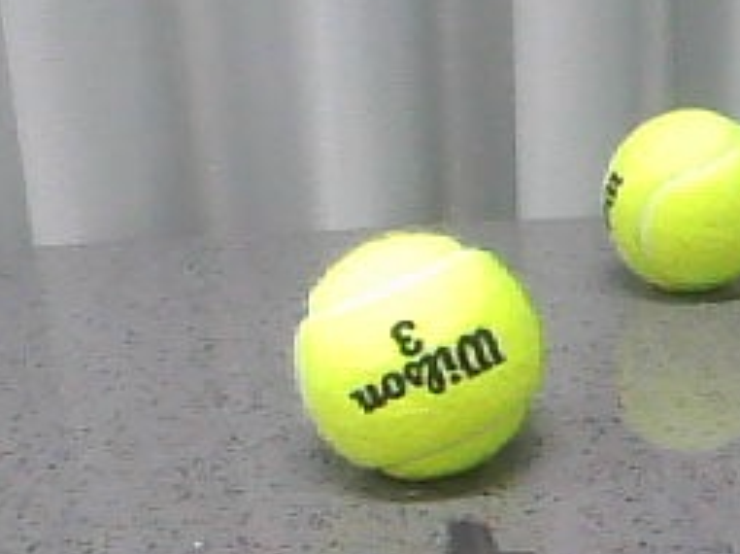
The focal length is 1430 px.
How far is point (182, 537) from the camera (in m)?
0.374
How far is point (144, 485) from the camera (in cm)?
40.5
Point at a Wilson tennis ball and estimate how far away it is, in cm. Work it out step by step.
Position in the image: (418, 351)
Edge pixels: (295, 355), (543, 355)
Apparent size = 543 - 295 = 248 px
Physical size ≈ 6.6 cm
Depth = focal length * physical size / apparent size = 1430 * 6.6 / 248 = 38.1 cm
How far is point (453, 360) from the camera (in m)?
0.366
